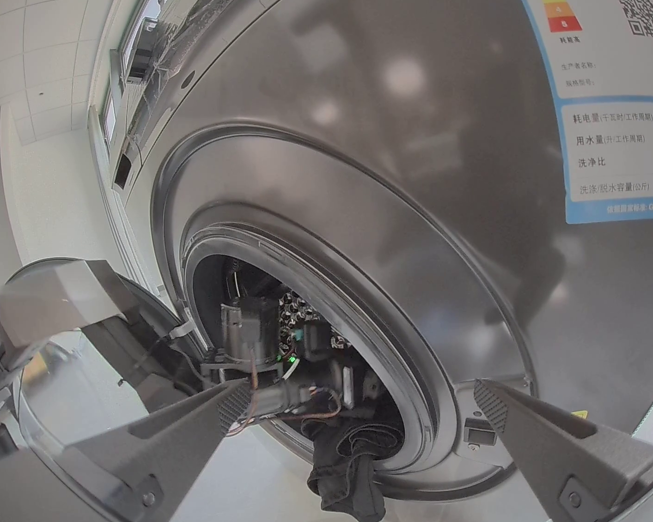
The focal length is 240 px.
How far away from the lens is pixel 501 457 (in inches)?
4.26

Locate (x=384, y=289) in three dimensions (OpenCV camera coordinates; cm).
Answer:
(2.8, 1.4, 11.2)

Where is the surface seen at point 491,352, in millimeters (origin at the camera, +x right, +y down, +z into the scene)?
(72, 41, 88)

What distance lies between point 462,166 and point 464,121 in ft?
0.046

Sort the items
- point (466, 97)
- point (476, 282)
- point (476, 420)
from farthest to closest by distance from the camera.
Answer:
point (476, 420) > point (476, 282) > point (466, 97)

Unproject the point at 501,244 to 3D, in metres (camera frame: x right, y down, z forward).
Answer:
(0.059, -0.006, 0.068)

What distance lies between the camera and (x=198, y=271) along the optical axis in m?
0.249

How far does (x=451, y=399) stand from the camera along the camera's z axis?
0.118 m

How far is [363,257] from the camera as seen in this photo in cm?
11.0

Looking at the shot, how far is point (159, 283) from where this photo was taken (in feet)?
1.184

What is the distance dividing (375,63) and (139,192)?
0.311 m

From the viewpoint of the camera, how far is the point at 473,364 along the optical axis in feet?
0.320

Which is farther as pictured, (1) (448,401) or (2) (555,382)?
(1) (448,401)

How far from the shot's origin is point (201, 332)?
13.18 inches

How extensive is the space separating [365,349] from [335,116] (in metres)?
0.121

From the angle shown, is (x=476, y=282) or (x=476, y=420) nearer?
(x=476, y=282)

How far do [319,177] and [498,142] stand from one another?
0.235ft

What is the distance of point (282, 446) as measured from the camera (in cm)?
37.2

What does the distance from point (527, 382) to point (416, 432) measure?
102 mm

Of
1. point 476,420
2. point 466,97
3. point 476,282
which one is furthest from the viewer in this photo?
point 476,420

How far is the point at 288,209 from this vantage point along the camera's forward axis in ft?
0.412

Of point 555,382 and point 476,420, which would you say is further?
point 476,420

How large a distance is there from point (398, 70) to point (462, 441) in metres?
0.212
